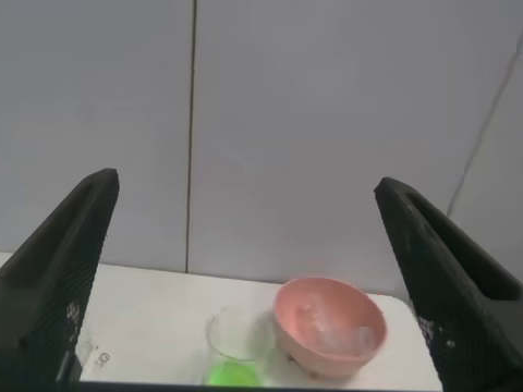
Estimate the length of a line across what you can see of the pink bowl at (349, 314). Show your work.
Actual span ≈ 14.8 cm
Edges: (277, 327), (386, 327)
Apparent span = 386 - 277 = 109 px
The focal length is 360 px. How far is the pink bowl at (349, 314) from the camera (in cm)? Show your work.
Distance = focal length * actual span / apparent span = 360 * 14.8 / 109 = 48.9 cm
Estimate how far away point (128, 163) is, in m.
0.550
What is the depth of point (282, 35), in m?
0.445
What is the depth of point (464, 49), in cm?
43.5
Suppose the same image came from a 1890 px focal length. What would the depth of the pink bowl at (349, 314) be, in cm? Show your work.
Distance = focal length * actual span / apparent span = 1890 * 14.8 / 109 = 256.6 cm
